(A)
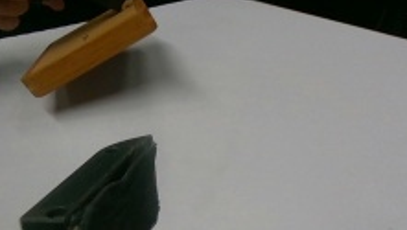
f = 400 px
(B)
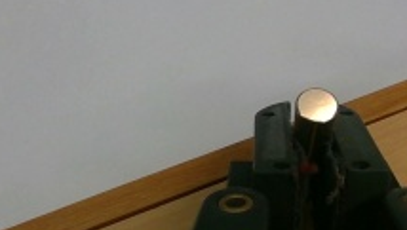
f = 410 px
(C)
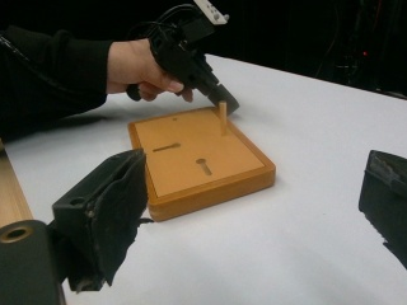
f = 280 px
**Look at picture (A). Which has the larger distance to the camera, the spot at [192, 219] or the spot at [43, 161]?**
The spot at [43, 161]

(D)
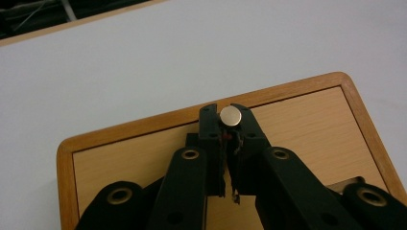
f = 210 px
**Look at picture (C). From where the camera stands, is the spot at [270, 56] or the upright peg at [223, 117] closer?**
The upright peg at [223, 117]

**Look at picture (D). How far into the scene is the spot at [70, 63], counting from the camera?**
25.3cm

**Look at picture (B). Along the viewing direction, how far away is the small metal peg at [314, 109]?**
7.9cm

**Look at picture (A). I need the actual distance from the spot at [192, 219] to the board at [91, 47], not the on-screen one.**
19.5cm

